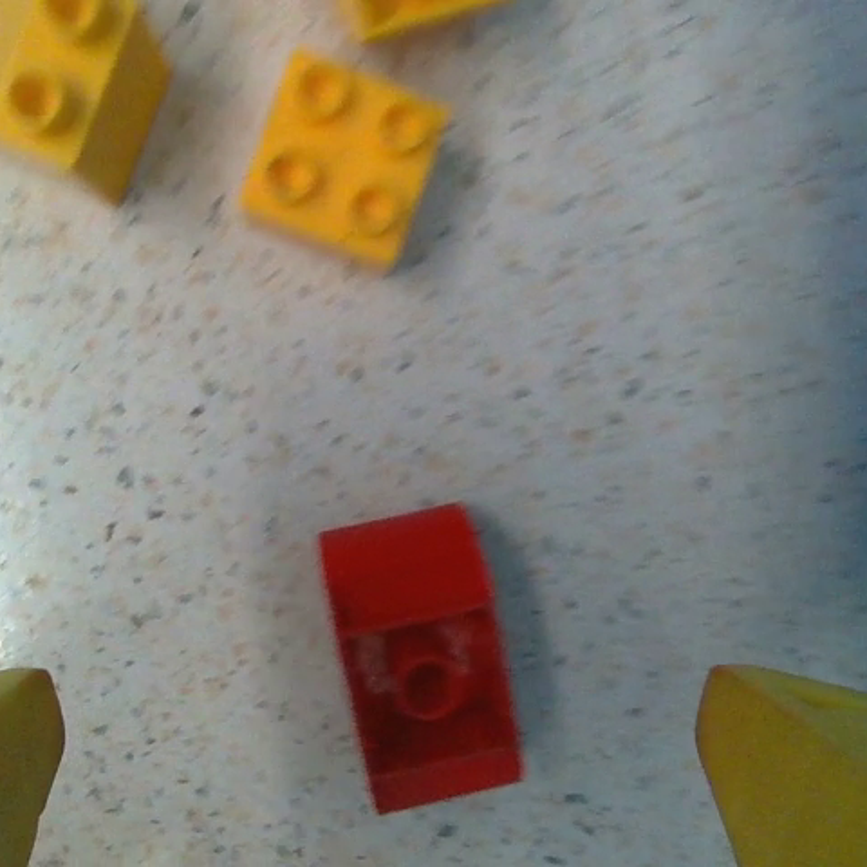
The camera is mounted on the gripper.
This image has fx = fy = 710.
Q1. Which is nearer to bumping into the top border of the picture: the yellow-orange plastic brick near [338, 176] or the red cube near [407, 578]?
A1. The yellow-orange plastic brick.

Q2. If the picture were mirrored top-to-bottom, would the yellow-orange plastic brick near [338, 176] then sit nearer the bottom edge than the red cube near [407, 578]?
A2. Yes.

